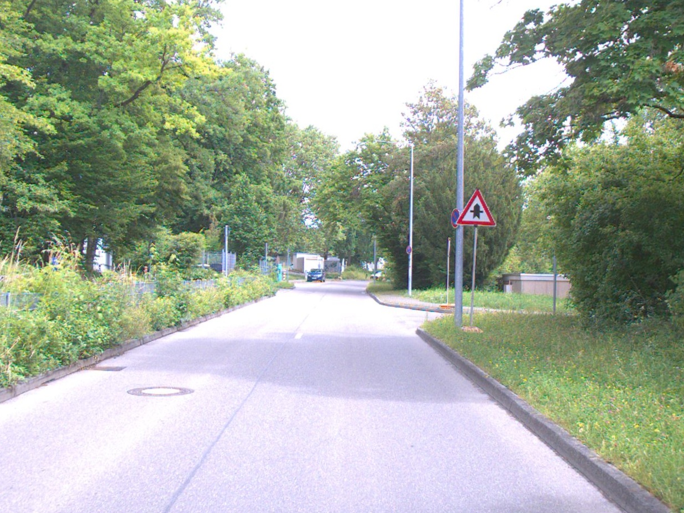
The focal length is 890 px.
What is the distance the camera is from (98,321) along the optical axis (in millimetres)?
13823

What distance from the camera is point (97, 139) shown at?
1350 inches

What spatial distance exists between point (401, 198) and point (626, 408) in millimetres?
50402

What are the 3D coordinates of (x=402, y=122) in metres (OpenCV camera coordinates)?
(3.96, -8.33, 58.48)

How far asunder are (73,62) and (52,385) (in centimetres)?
2552

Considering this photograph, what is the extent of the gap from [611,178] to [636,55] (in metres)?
8.67

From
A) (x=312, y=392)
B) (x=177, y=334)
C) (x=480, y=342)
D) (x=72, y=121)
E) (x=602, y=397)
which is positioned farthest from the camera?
(x=72, y=121)

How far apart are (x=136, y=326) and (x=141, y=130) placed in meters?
24.3

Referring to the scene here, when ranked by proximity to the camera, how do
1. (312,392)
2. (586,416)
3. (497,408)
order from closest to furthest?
(586,416) → (497,408) → (312,392)

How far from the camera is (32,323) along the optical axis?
421 inches

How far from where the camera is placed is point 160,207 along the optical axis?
141ft

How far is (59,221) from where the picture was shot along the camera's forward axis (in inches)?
1274

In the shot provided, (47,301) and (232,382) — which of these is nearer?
(232,382)

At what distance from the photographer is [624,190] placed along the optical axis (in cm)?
1866

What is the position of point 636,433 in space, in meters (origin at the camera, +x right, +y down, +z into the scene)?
(2.28, 1.31, 6.88)

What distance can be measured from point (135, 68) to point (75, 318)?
22.0 meters

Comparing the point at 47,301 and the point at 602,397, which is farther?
the point at 47,301

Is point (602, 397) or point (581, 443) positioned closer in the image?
point (581, 443)

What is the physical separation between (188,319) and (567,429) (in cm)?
1346

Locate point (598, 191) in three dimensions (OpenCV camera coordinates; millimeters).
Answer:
(5574, -1344, 19332)

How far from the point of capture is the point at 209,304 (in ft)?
82.5

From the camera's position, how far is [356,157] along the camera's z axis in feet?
202

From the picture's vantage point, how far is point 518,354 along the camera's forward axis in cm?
1289
